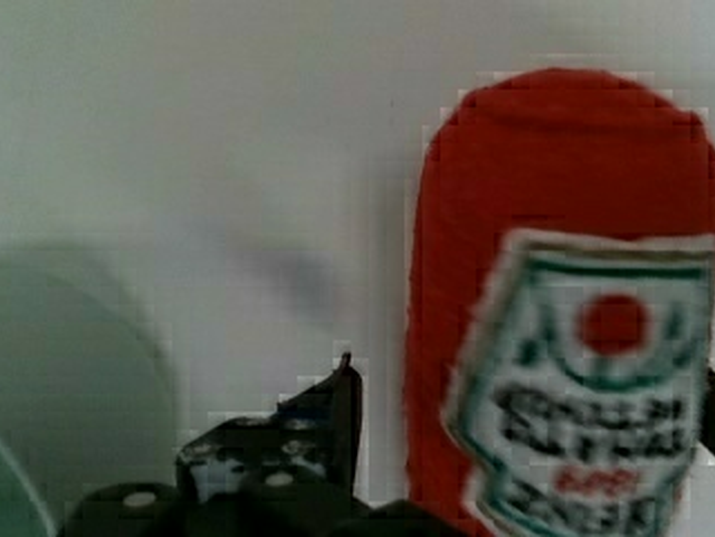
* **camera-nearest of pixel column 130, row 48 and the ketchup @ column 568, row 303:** ketchup @ column 568, row 303
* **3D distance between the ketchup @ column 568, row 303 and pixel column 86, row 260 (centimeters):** 13.6
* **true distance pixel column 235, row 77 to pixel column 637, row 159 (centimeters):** 10.9
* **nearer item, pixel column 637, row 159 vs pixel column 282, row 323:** pixel column 637, row 159
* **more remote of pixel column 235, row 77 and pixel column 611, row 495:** pixel column 235, row 77
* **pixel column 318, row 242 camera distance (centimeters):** 19.6
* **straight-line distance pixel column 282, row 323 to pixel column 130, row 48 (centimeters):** 8.6
